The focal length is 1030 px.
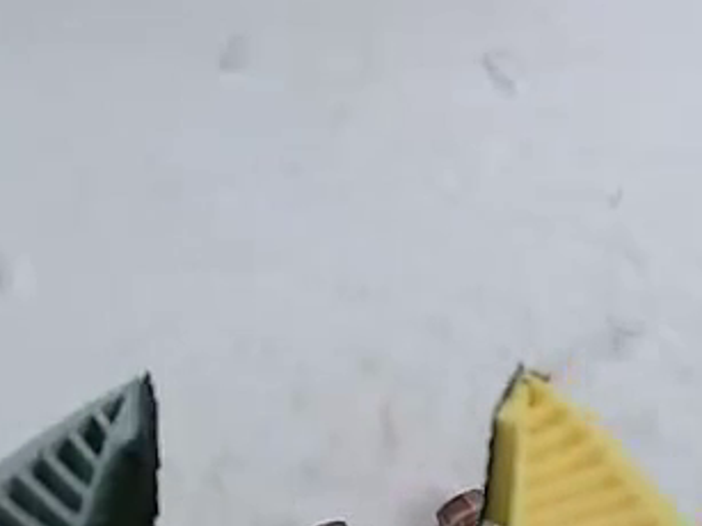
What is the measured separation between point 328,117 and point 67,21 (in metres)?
0.12

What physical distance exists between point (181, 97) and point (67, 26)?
0.07 meters

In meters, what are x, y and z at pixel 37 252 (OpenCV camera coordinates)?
(-0.107, -0.003, 0.345)

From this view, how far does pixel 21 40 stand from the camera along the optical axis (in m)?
0.41

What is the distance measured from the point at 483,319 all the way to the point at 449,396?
33 mm

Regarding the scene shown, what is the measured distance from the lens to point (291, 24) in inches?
17.00

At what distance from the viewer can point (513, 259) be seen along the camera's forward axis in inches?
14.44

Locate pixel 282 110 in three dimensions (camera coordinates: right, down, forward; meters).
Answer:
(-0.026, -0.059, 0.399)

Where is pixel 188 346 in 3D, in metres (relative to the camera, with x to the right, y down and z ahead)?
(-0.052, 0.027, 0.329)

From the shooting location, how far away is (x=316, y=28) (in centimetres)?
43.1

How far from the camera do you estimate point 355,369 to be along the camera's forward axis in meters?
0.33

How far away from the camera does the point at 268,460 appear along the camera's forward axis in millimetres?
308

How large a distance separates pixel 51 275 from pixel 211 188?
67 mm

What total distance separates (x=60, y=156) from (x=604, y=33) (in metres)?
0.23

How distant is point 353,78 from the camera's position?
41.5 cm

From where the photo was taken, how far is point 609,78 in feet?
1.41

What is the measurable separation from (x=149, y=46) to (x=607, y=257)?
0.641 feet

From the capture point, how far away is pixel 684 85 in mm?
431
